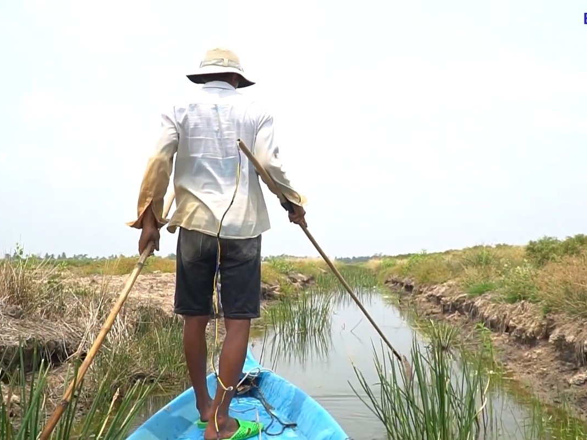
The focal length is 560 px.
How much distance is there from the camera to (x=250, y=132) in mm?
3148

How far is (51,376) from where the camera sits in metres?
5.00

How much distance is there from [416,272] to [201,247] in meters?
15.0

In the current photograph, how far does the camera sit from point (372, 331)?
8691mm

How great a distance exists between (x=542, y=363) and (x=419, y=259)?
1795 cm

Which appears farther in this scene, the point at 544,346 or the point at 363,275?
the point at 363,275

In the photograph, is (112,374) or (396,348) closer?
(112,374)

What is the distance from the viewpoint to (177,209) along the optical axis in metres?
3.10

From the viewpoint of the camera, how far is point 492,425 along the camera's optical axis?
4023 mm

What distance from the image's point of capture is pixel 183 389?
537 cm

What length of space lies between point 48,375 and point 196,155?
2.99m

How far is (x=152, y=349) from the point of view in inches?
217

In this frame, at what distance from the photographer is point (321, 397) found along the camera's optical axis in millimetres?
5042

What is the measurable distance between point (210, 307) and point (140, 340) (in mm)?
2890

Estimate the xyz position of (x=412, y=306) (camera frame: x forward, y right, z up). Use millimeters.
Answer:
(12303, 2652, -1930)

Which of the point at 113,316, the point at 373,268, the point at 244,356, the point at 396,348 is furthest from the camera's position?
the point at 373,268

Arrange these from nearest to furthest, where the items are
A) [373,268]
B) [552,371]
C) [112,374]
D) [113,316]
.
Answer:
[113,316]
[112,374]
[552,371]
[373,268]

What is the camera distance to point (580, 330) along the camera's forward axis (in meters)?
5.17

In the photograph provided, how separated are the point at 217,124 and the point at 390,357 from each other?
1646mm

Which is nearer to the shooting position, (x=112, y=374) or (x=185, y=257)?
(x=185, y=257)

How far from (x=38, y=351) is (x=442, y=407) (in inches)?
154

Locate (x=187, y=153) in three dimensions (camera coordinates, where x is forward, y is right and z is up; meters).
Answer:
(3.10, -0.57, 0.36)

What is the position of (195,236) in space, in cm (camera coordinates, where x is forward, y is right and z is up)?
(305, -53, -9)
